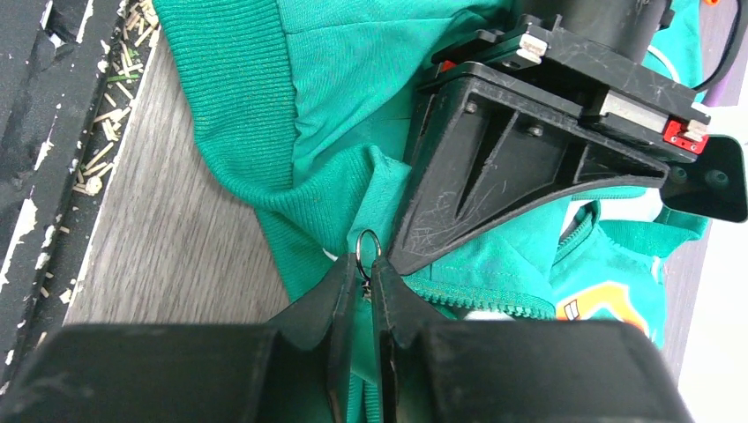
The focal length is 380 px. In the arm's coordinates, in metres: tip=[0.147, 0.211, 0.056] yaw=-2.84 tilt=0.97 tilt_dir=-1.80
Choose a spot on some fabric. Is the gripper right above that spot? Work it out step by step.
Fabric: at (297, 68)
Spot straight below the gripper: (358, 261)
Error right in the image ≈ -0.019 m
Error up in the image ≈ 0.074 m
Image right, in the arm's axes = (cos(yaw), sin(yaw)) = (cos(-2.84), sin(-2.84)) = (-0.955, -0.297)
Image up, in the arm's axes = (-sin(yaw), cos(yaw)) = (0.297, -0.955)
Move = error right · image right + error up · image up = -0.019 · (-0.955, -0.297) + 0.074 · (0.297, -0.955) = (0.040, -0.065) m
Goal = tip + move = (0.147, 0.211) + (0.040, -0.065) = (0.187, 0.146) m
Distance to move = √(0.040² + (-0.065)²) = 0.076 m
Lined up (within 0.02 m)? 0.076 ≥ 0.02, so no
